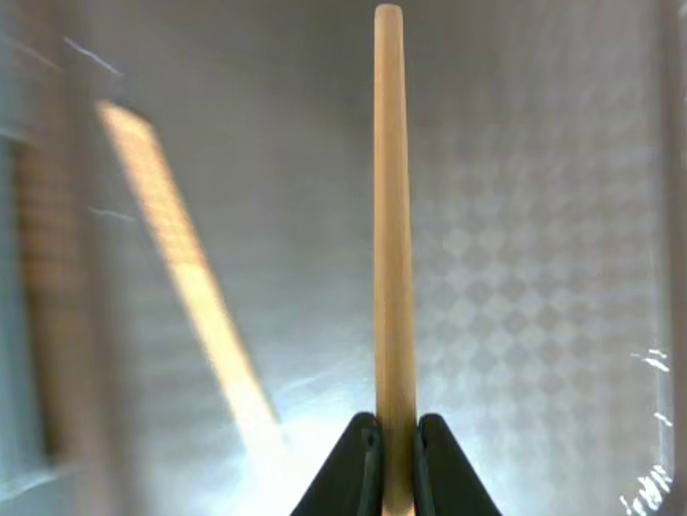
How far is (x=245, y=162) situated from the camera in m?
0.252

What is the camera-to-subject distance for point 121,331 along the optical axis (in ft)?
0.839

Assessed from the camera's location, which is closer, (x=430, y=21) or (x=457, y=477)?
(x=457, y=477)

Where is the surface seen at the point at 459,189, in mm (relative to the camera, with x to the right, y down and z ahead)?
(58, -34, 255)

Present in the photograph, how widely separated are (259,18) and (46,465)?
0.772 ft

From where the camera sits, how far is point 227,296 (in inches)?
10.08

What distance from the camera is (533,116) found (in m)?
0.253

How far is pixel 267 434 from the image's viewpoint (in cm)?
26.1

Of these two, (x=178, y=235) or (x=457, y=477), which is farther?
(x=178, y=235)

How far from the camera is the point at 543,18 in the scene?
0.819 ft

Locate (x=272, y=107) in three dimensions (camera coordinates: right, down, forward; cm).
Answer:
(-3.3, -7.2, 25.0)

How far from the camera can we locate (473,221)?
0.839ft

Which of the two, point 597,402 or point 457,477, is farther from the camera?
point 597,402

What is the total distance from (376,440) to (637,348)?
23.7cm

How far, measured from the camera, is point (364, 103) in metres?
0.251

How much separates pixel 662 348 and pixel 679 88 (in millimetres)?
138

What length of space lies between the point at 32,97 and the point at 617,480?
0.350 m

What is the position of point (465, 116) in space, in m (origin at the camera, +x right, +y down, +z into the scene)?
(0.061, -0.070, 0.252)

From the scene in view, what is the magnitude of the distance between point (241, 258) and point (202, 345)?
47 mm

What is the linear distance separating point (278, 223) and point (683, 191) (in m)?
0.211

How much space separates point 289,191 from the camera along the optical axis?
0.253 metres
